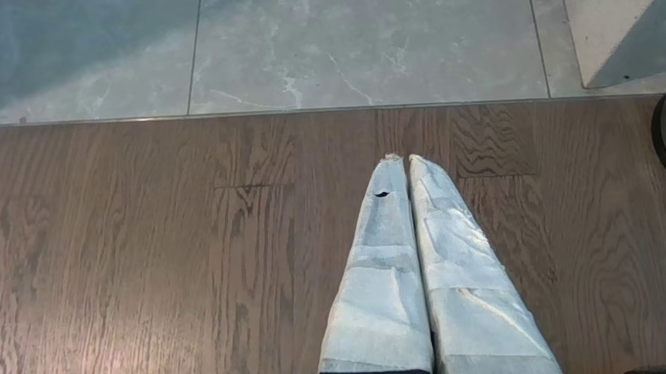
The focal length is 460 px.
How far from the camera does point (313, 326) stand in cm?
67.3

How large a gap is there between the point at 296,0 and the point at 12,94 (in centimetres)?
53.2

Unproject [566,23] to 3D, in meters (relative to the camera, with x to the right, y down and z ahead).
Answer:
(0.425, -0.298, 0.817)

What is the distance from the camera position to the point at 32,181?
79.1 cm

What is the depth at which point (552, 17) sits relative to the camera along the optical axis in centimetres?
82.4

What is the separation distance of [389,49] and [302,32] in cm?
16.3

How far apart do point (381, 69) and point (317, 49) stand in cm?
12.3

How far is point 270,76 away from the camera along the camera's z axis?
827mm

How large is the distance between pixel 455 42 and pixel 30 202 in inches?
30.19

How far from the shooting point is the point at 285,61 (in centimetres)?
83.6

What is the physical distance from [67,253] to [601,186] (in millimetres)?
849

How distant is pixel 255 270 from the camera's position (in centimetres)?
70.8

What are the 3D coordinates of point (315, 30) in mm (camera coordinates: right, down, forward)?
(-31, -286, 855)

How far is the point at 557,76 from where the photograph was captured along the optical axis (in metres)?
0.78

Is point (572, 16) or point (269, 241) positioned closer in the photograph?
point (269, 241)

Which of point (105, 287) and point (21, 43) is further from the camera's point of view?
point (21, 43)

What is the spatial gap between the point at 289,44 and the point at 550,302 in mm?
616

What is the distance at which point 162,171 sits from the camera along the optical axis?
77.8cm

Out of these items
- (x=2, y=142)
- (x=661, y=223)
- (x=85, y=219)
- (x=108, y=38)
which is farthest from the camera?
(x=108, y=38)

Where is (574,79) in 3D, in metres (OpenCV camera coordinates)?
(0.420, -0.187, 0.776)

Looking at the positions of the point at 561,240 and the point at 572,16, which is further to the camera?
the point at 572,16

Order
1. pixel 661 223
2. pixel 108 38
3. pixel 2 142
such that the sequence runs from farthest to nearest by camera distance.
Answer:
pixel 108 38 → pixel 2 142 → pixel 661 223

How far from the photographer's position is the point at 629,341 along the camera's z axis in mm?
626
